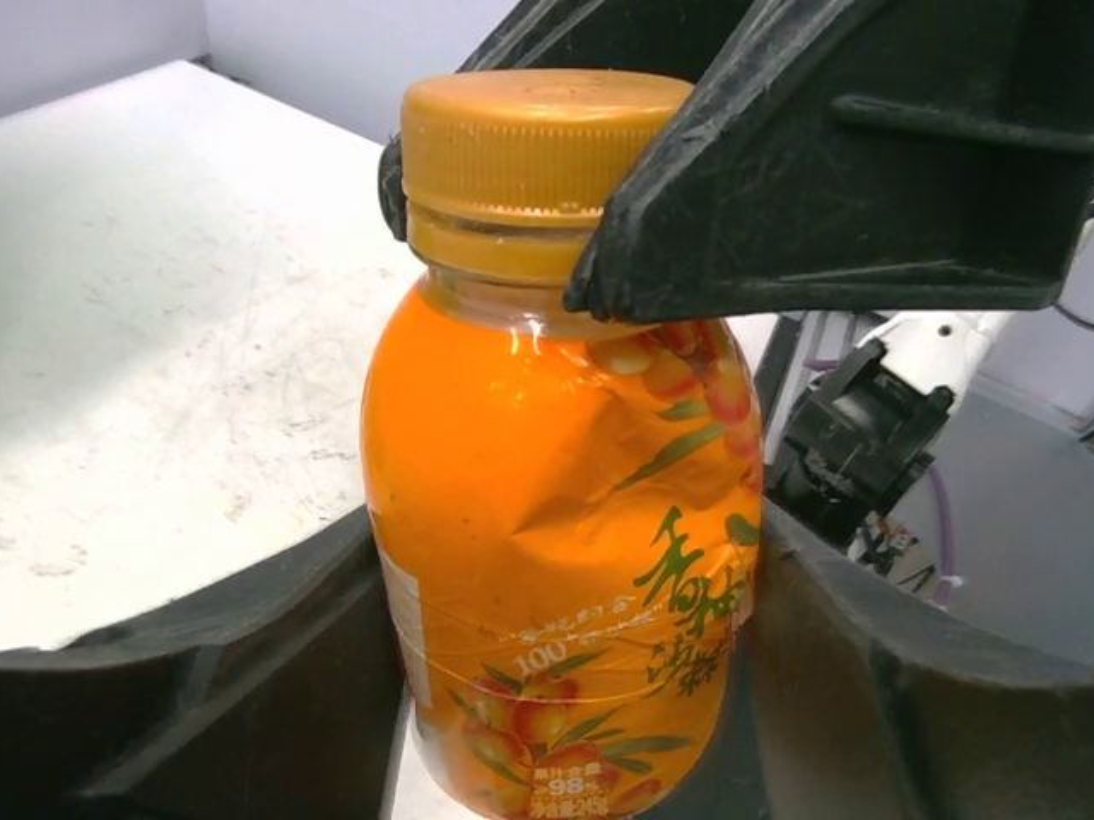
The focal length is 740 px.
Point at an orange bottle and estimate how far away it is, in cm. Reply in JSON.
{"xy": [561, 427], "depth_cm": 8.6}
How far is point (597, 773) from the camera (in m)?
0.110
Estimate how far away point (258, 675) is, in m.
0.075
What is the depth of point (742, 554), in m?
0.106
